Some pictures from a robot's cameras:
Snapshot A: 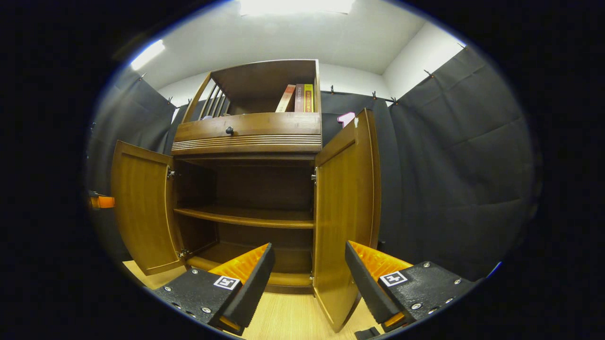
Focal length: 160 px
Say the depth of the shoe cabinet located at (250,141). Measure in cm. 45 cm.
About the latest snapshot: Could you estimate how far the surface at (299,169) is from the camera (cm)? 82 cm.
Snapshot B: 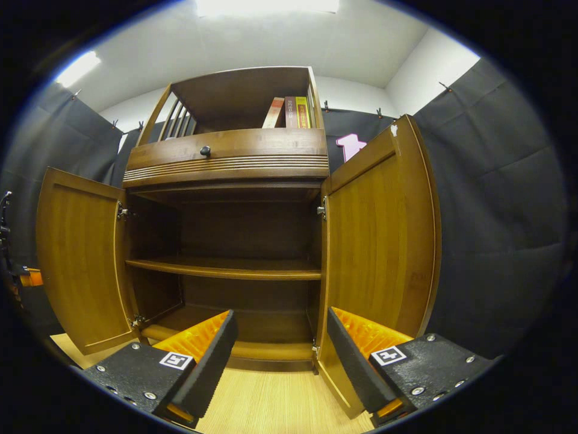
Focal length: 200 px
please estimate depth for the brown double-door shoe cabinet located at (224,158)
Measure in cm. 43 cm.
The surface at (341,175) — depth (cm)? 34 cm.
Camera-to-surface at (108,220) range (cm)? 37 cm.
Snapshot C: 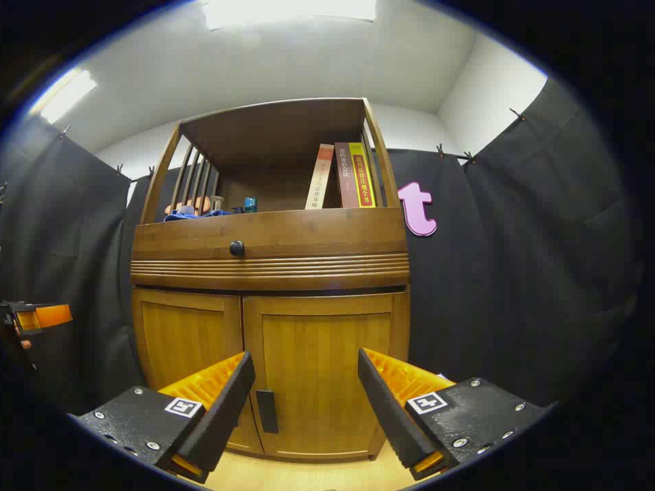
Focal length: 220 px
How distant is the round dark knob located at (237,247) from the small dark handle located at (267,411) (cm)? 37 cm.
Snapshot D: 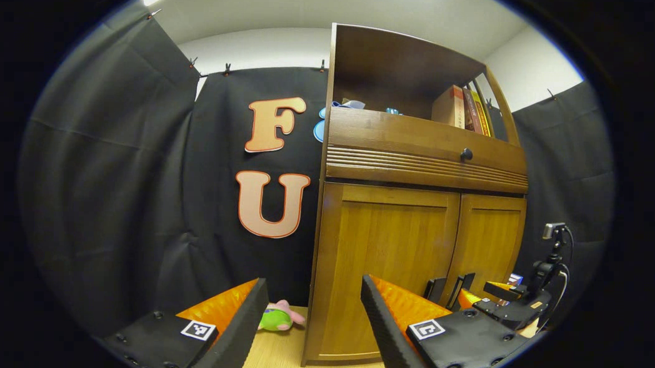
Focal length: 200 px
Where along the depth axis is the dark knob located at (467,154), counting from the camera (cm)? 33 cm.
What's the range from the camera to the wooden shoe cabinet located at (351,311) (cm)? 32 cm.
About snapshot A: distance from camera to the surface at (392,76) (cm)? 159 cm.
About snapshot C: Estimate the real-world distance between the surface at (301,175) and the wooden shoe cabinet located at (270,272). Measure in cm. 63 cm.
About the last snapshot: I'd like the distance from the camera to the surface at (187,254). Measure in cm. 66 cm.
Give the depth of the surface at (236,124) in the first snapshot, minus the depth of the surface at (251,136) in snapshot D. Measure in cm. -36 cm.
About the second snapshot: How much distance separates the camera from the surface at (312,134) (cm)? 46 cm.
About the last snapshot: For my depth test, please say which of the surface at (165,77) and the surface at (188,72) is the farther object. The surface at (188,72).
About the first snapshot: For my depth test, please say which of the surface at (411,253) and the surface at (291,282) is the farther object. The surface at (411,253).
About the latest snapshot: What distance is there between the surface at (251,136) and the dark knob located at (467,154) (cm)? 81 cm.
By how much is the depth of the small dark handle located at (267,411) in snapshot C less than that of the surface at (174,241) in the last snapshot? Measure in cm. 32 cm.
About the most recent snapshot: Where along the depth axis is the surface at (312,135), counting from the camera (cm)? 83 cm.
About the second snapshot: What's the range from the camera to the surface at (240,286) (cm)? 80 cm.
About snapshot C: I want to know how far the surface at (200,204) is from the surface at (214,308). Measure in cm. 55 cm.
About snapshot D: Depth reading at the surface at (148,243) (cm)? 49 cm.
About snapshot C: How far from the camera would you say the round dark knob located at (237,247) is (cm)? 34 cm.
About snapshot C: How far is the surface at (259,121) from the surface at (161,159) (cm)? 35 cm.
